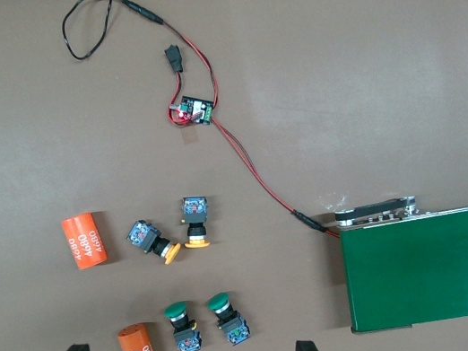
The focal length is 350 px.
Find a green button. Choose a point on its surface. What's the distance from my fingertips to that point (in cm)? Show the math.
Where the fingertips would meet: at (195, 350), depth: about 16.4 cm
Green button: at (219, 301), depth: about 54.4 cm
Ahead = object depth - fingertip depth = 54.4 - 16.4 = 38.0 cm
Right of the fingertips: about 1.4 cm
Down from the fingertips: about 6.6 cm
Total distance = sqrt(ahead^2 + right^2 + down^2) = sqrt(38.0^2 + 1.4^2 + 6.6^2) = 38.6 cm
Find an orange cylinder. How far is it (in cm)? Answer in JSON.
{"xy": [134, 337], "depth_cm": 54.6}
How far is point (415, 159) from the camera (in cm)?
52.5
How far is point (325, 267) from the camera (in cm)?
55.3
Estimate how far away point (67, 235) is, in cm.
53.0
